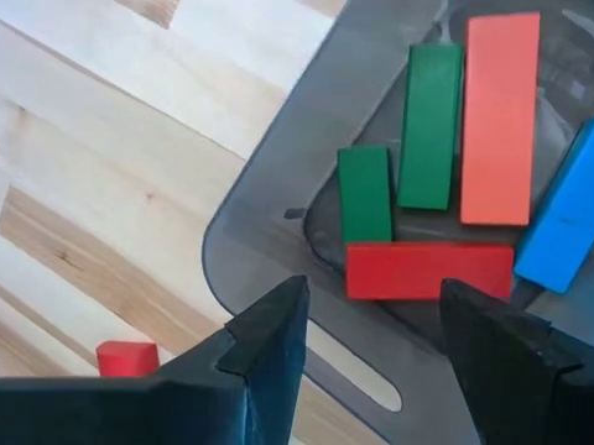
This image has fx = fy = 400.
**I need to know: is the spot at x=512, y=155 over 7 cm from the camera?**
yes

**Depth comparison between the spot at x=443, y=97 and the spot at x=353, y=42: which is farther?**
the spot at x=353, y=42

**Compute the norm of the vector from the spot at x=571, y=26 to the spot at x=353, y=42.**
10.1 cm

